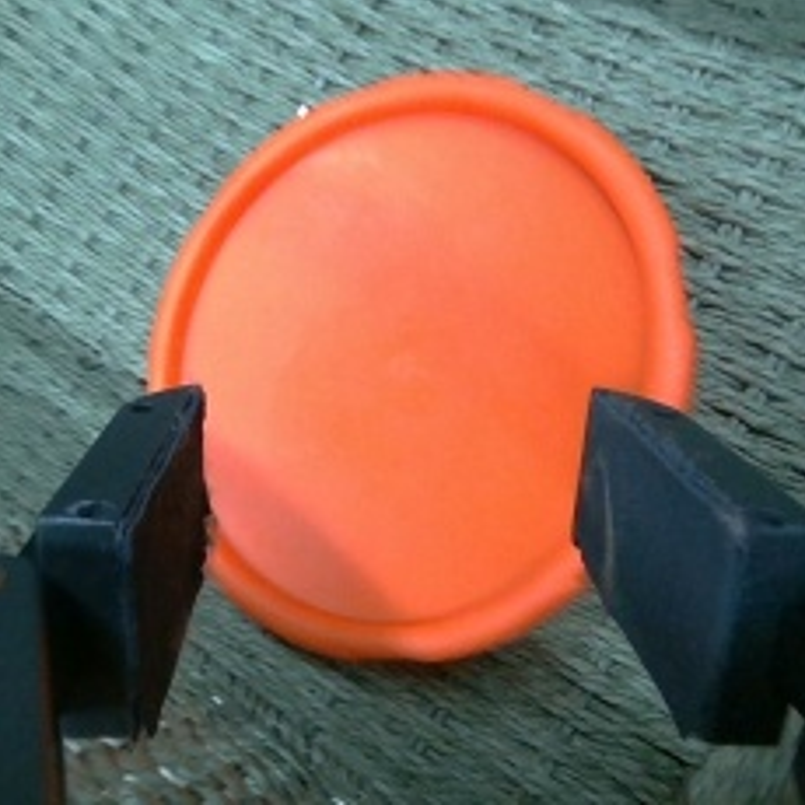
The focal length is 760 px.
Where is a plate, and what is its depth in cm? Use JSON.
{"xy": [425, 341], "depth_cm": 19.8}
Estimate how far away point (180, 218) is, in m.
0.249
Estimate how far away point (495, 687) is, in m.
0.194
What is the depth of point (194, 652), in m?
0.218
